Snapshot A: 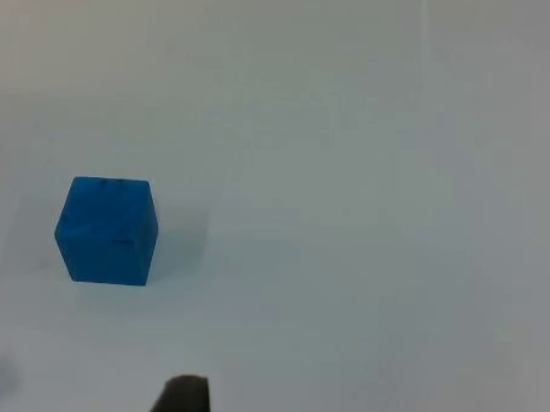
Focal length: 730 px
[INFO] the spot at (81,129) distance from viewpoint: 56.6 cm.
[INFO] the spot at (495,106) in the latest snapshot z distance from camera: 57.8 cm.
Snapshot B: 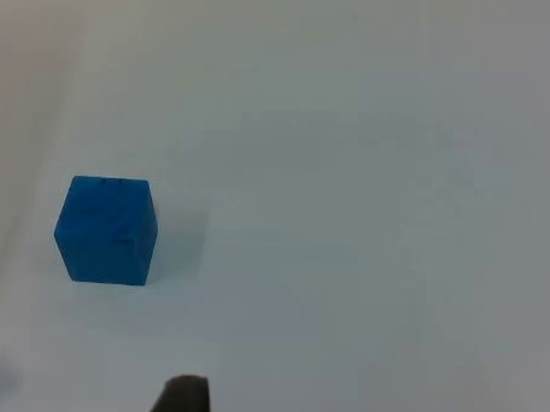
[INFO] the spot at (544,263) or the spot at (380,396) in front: The spot at (380,396).
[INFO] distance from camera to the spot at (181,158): 54.4 cm.
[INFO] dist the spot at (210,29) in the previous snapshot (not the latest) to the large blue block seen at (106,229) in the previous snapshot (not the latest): 27.7 cm.
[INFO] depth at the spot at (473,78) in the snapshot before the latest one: 60.0 cm.
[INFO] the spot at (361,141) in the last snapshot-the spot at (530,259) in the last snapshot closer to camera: The spot at (530,259) in the last snapshot.
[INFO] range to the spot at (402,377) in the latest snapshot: 42.3 cm.
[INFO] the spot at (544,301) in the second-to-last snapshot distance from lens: 45.8 cm.
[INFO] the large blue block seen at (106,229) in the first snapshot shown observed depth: 43.5 cm.
